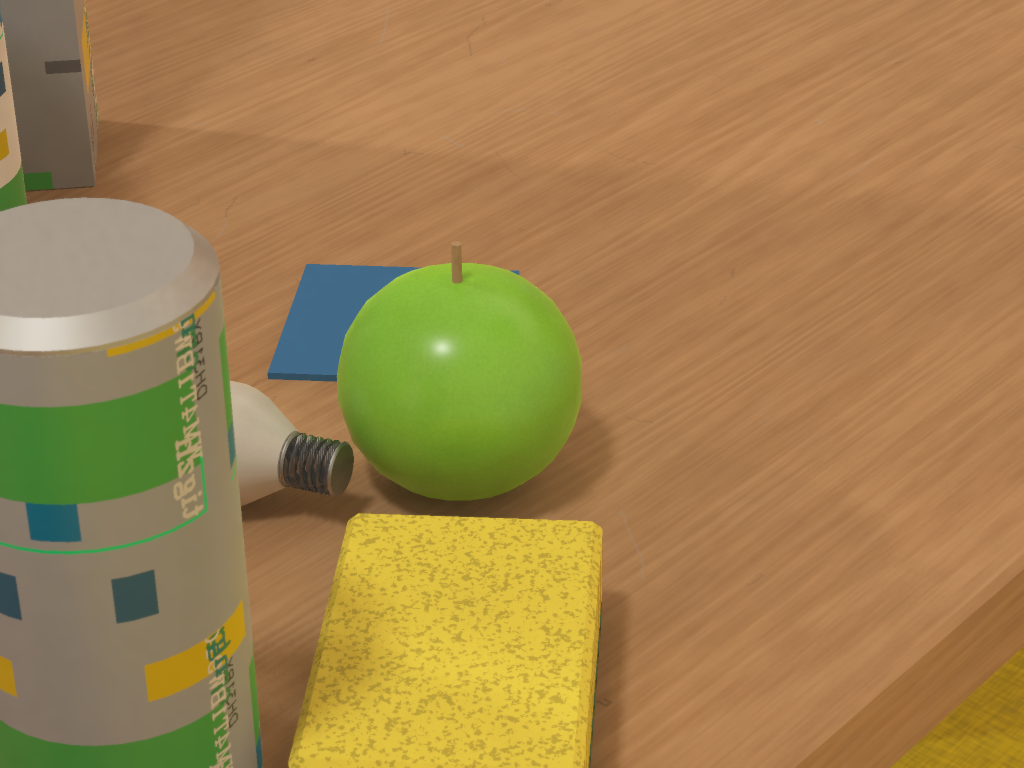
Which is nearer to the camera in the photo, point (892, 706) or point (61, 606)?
point (61, 606)

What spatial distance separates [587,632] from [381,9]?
422mm

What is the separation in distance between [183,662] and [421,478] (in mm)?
140

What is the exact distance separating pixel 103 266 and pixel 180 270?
14mm

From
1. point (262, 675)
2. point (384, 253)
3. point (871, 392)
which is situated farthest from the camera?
point (384, 253)

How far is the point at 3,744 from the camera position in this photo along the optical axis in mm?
436

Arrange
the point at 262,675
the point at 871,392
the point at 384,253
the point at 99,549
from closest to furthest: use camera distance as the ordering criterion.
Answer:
the point at 99,549
the point at 262,675
the point at 871,392
the point at 384,253

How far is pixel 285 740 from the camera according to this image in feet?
1.635

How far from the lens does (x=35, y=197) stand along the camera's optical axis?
0.726 meters

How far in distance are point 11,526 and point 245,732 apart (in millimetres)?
71

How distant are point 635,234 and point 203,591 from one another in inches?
12.00

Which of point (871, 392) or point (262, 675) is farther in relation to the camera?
point (871, 392)

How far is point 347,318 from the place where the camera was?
65.3cm

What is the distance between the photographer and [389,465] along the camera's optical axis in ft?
1.829

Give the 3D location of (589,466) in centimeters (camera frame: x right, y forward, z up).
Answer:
(2.0, 58.9, -2.1)

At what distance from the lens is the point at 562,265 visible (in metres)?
0.683

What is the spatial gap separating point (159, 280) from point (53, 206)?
37 millimetres

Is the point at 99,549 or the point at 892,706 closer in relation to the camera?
the point at 99,549

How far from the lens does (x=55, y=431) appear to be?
1.283 ft

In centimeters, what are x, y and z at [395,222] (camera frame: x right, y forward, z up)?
(-3.6, 70.8, 4.9)

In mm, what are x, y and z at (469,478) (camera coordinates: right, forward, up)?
(-10, 553, -23)

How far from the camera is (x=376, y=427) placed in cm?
55.2

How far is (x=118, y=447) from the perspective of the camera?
0.395 m
